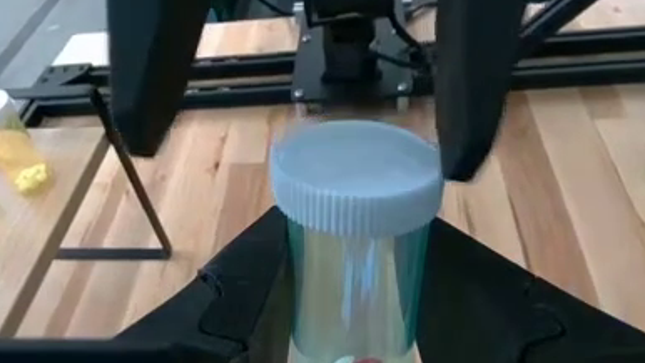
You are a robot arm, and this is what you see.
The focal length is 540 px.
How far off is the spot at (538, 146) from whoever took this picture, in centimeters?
50.1 centimeters
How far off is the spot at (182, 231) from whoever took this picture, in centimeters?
47.8 centimeters
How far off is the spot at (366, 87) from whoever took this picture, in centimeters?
55.2 centimeters
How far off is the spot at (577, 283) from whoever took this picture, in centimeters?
40.3 centimeters
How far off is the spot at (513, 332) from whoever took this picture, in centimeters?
6.4 centimeters
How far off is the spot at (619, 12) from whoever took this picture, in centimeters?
62.2 centimeters
